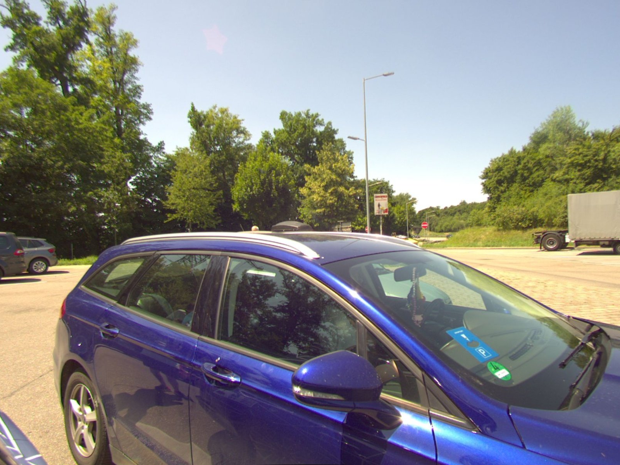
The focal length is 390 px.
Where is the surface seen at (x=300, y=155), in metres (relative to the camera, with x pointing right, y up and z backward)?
(-1.81, 13.78, -71.47)

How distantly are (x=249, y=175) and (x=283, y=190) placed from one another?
328 centimetres

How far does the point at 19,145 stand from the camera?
85.1 feet

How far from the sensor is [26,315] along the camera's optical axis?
753cm

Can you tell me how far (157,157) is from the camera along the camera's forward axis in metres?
42.5

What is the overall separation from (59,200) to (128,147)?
1218 centimetres

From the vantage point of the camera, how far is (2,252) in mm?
12865

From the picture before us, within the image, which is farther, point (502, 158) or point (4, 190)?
point (502, 158)

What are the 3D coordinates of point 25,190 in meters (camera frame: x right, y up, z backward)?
(-18.26, 2.62, -24.74)

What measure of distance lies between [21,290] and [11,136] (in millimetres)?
20975

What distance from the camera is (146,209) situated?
4077 centimetres

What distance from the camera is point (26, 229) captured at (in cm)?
2655

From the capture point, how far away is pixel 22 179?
2513cm

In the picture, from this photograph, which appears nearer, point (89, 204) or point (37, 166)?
point (37, 166)

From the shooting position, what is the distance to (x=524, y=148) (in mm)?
49161

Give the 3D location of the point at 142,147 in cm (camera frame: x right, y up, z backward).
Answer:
(-1599, 787, -3685)

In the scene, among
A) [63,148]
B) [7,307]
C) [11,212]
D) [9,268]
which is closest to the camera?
[7,307]

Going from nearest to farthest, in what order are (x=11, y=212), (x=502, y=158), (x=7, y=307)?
(x=7, y=307) < (x=11, y=212) < (x=502, y=158)

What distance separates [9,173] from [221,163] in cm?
2340

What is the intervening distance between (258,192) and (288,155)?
39894 mm

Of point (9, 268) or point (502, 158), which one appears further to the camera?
point (502, 158)

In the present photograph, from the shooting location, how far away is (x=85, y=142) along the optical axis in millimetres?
29107

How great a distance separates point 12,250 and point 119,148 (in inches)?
820
